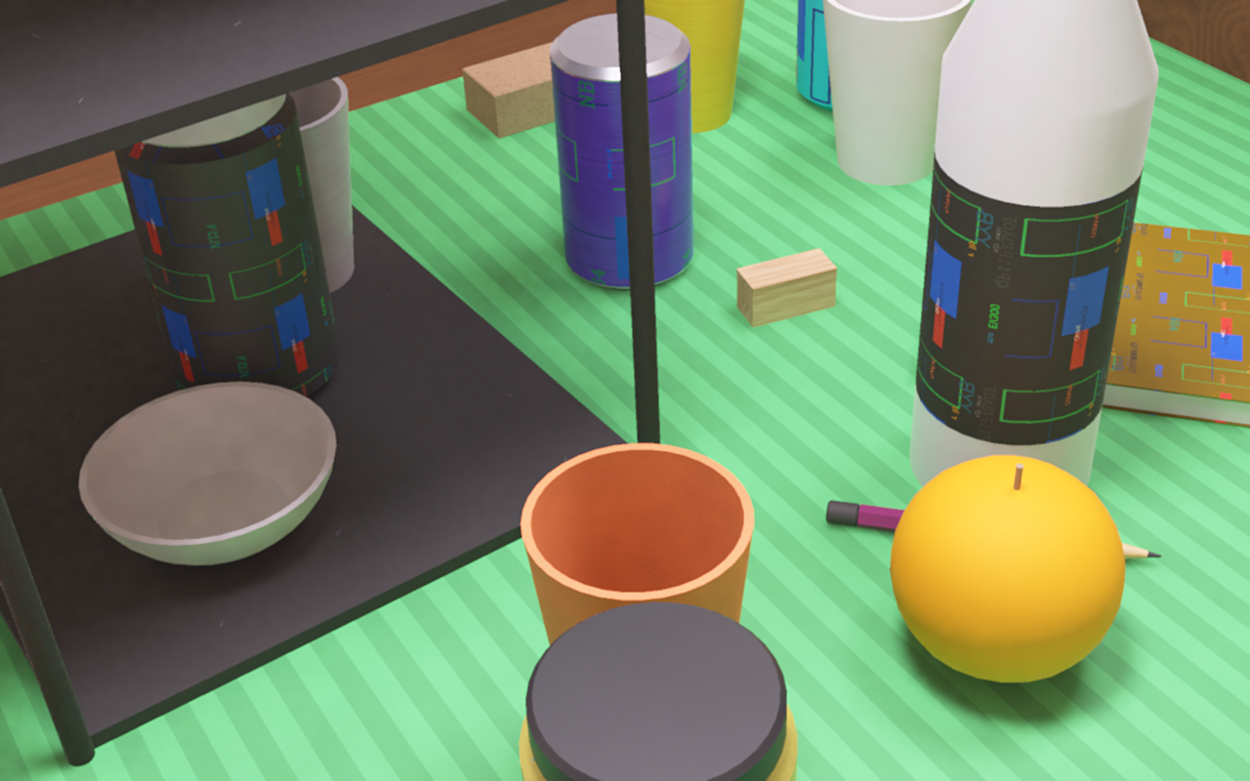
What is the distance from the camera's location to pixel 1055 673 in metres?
0.58

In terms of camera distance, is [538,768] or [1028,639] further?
[1028,639]

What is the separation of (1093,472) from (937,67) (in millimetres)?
252

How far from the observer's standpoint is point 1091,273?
0.61m

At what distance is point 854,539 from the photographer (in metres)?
0.67

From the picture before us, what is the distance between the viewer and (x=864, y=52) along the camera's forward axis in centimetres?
83.9

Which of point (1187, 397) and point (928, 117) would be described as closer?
point (1187, 397)

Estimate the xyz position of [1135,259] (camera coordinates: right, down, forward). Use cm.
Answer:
(24.8, -6.4, 79.9)

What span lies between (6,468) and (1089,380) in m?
0.46

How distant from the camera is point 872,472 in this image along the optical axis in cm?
70.3

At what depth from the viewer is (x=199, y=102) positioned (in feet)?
1.63

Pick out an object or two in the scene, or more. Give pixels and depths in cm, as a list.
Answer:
- bowl [209, 472]: 70.3 cm
- jar [234, 250]: 68.2 cm

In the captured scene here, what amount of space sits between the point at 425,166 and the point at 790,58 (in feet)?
0.81

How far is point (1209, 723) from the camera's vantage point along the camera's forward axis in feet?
1.92

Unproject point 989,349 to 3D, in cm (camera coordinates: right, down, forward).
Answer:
(13.9, -1.6, 62.7)

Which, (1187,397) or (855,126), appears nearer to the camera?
(1187,397)

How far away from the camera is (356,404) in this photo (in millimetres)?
744

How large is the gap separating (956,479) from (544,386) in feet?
0.74
